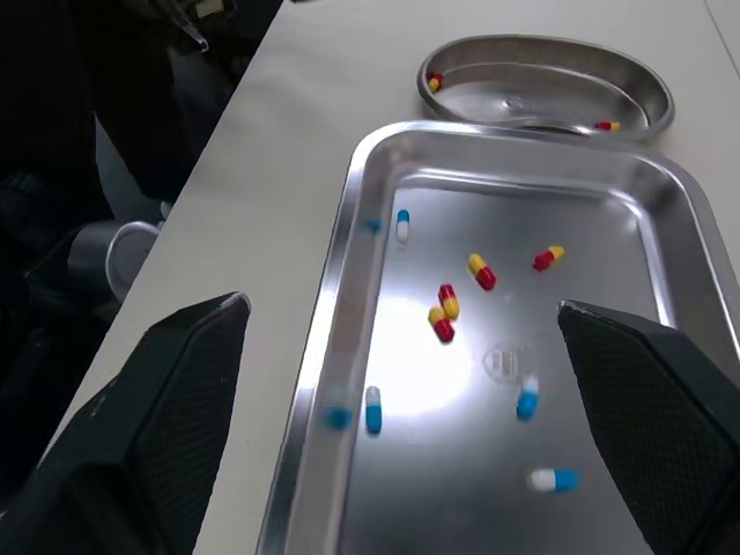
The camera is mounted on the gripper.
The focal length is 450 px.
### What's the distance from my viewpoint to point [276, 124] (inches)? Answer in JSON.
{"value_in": 13.0}

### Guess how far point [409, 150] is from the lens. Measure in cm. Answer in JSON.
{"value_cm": 29.3}

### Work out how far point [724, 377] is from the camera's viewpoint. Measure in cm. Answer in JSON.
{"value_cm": 6.5}

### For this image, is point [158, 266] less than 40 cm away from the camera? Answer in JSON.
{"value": true}

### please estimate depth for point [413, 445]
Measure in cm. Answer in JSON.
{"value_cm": 20.9}

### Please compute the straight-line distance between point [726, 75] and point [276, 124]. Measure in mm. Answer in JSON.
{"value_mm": 369}

